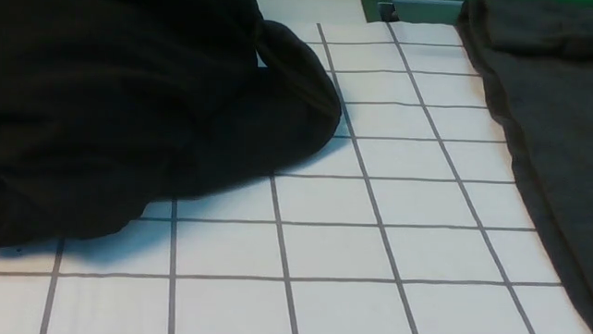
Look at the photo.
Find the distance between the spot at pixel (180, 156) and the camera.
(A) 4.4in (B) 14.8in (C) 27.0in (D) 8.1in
B
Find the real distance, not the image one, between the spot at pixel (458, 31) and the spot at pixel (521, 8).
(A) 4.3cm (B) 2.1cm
A
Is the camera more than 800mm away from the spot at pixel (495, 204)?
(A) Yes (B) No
B
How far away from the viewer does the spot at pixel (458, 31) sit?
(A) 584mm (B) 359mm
A
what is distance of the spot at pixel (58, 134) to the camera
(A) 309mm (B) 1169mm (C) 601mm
A
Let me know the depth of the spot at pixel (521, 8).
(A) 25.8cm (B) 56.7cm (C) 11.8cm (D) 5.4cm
B
